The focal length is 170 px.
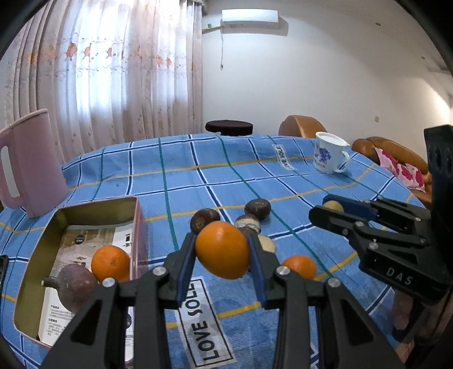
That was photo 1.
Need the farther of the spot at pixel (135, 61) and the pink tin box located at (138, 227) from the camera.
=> That would be the spot at pixel (135, 61).
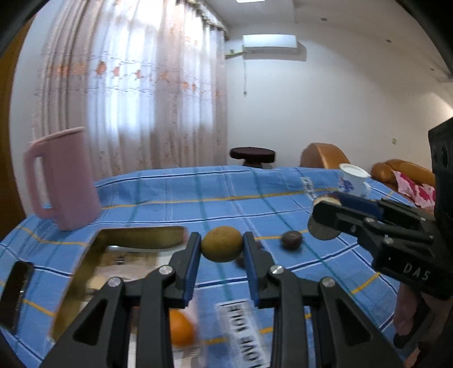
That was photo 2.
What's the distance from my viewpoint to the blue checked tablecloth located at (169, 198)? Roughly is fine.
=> Its depth is about 16 inches.
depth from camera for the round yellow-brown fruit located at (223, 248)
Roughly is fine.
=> Roughly 4 inches.
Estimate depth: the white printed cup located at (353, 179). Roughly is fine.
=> Maybe 15 inches.
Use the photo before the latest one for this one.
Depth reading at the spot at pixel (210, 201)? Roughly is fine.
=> 11 inches from the camera.
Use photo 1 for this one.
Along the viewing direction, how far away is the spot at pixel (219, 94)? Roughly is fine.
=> About 89 inches.
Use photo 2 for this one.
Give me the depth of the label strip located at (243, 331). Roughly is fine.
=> 5 inches, roughly.
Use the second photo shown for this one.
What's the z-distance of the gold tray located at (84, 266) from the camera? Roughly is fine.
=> It's about 6 inches away.
